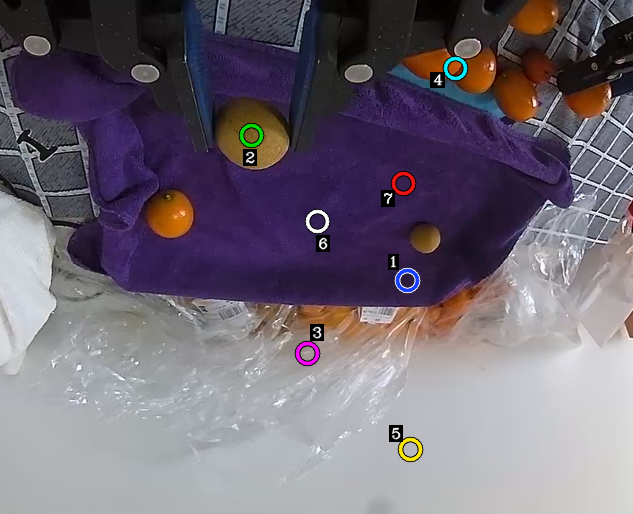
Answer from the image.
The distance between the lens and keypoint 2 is 4.1 in.
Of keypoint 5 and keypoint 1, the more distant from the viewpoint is keypoint 5.
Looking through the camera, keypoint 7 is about 10.6 in away.
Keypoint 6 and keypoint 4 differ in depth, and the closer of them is keypoint 4.
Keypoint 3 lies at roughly 16.4 in from the camera.
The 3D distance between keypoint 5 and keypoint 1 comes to 9.7 in.
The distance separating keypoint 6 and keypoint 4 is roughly 6.5 in.
